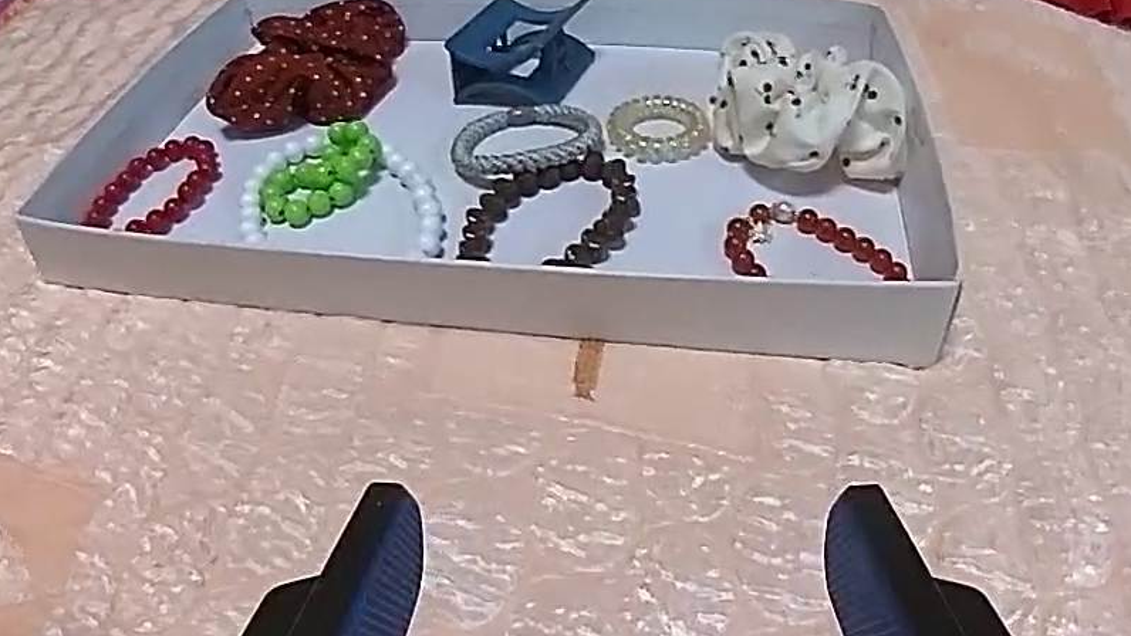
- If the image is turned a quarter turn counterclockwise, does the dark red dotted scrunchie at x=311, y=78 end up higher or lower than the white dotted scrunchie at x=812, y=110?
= lower
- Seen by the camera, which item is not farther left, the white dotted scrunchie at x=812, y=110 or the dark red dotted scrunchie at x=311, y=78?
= the white dotted scrunchie
